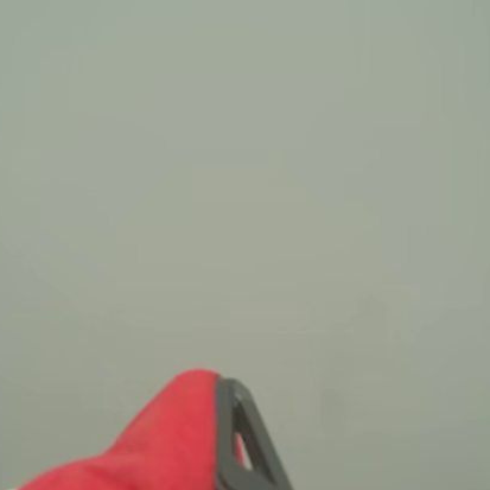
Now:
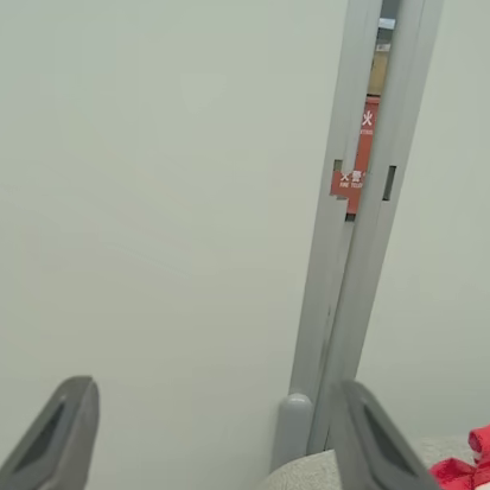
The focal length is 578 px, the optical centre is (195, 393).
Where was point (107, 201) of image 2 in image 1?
[373, 342]
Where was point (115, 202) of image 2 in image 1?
[380, 344]
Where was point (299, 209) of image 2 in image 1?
out of view
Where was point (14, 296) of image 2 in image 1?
[271, 412]
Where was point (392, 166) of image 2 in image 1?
out of view
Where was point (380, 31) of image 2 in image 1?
out of view
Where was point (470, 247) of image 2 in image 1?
out of view
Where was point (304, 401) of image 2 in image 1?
out of view
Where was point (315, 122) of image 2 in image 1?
out of view
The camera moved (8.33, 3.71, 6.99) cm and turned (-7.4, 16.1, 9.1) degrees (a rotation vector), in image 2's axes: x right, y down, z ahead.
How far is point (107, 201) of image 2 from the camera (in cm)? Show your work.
Same point in image 1: (373, 342)
Lens distortion: small
With the camera's turn undone = (373, 342) rotated by (7.4, -16.1, -9.1) degrees = (192, 255)
Shift in x = 192 - 107 = 85 px
Pixels from centre = 192 - 195 = -3 px
Depth = (focal length · move right - pixels from centre · move ahead) / shift = (578 · 8.33 - (-3) · 6.99) / 85 = (4814.74 - (-20.97)) / 85 = 4835.71 / 85 = 56.9 cm
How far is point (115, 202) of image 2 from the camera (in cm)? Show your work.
Same point in image 1: (380, 344)
Lens distortion: small
With the camera's turn undone = (380, 344) rotated by (7.4, -16.1, -9.1) degrees = (199, 256)
Shift in x = 199 - 115 = 84 px
Pixels from centre = 199 - 195 = 4 px
Depth = (focal length · move right - pixels from centre · move ahead) / shift = (578 · 8.33 - 4 · 6.99) / 84 = (4814.74 - 27.96) / 84 = 4786.78 / 84 = 57.0 cm
